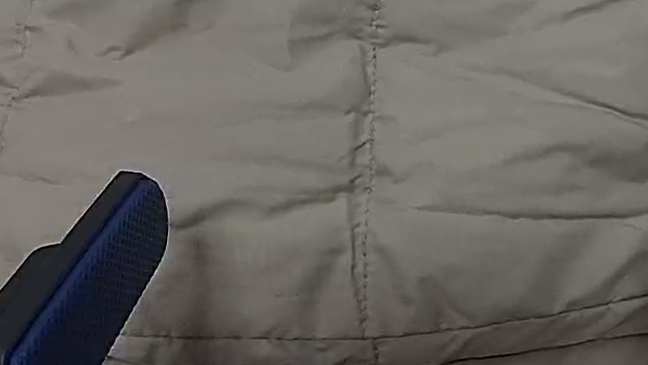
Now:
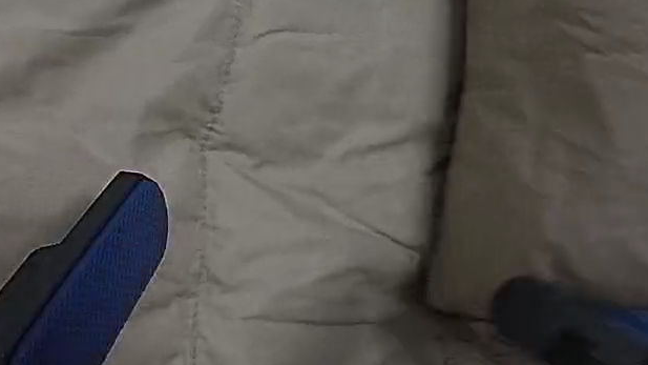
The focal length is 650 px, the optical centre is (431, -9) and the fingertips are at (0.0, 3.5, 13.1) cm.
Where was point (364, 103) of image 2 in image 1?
out of view
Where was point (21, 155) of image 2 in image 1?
[180, 73]
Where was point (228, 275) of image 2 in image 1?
[398, 164]
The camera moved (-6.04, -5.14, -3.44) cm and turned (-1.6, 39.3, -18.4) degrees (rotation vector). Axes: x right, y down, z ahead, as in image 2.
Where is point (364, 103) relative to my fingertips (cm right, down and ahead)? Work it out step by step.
Same point in image 1: out of view, so can't triangulate
Depth by eye ≈ 18.6 cm
Right of the camera = (x − centre x) × depth / focal length = (364 − 431) × 18.6 / 650 = -1.9 cm
Down from the camera = (y − centre y) × depth / focal length = (103 − (-9)) × 18.6 / 650 = 3.2 cm
Offset = (right, down, depth) − fingertips = (-1.9, 3.2, 18.6) − (0.0, 3.5, 13.1) = (-1.9, -0.3, 5.5) cm
Between the fingers? no
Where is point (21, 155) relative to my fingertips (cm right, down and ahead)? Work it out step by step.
Same point in image 1: (180, 73)
Lens distortion: significant, but it mostly cancels in the depth
Corrected for the turn = (180, 73) rotated by (1.6, -39.3, 18.4) degrees = (-732, -157)
Shift in x = -732 − 21 = -753 px
Pixels from centre = -732 − 431 = -1163 px
Depth = (focal length × move right − pixels from centre × move ahead) / shift = (650 × (-6.04) − (-1163) × (-3.44)) / (-753) = (-3926 − 4000.72) / (-753) = -7926.72 / (-753) = 10.5 cm
Right of the camera ≈ -8.0 cm
Down from the camera ≈ 3.2 cm
Offset = (right, down, depth) − fingertips = (-8.0, 3.2, 10.5) − (0.0, 3.5, 13.1) = (-8.0, -0.3, -2.6) cm
Between the fingers? no
